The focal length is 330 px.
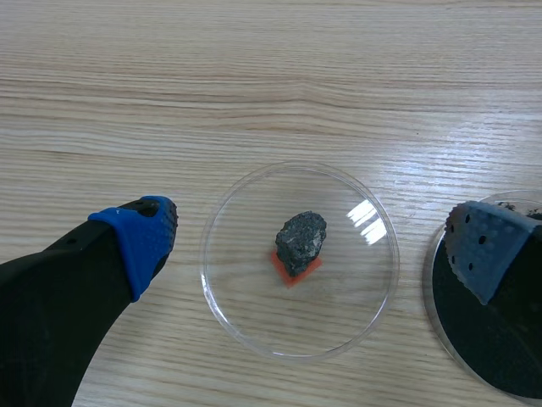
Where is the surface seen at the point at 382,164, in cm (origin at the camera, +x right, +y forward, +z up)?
(5.7, 17.4, 2.3)

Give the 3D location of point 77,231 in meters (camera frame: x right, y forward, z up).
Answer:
(-0.048, 0.081, -0.005)

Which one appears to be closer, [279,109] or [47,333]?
[47,333]

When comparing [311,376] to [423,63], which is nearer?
[311,376]

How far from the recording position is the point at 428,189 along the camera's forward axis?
169mm

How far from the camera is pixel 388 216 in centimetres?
16.7

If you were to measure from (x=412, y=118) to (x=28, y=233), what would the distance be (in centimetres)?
22.0

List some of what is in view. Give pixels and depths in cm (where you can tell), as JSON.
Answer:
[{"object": "dark grey mineral", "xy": [301, 242], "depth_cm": 14.5}, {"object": "clear petri dish", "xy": [246, 315]}]

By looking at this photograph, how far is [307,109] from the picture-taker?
0.185 metres

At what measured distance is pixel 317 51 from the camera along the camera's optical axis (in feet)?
0.637

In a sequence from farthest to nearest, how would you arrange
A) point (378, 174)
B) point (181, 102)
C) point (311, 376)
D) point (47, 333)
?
point (181, 102) > point (378, 174) > point (311, 376) > point (47, 333)

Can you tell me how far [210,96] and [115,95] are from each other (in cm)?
5.9

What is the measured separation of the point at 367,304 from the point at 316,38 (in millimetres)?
153

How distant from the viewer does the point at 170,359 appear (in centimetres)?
15.9

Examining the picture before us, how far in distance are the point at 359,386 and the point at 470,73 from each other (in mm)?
173

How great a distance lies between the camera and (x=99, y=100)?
20.1cm

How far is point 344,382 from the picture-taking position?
15.0 cm

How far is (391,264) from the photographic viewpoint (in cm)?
16.0
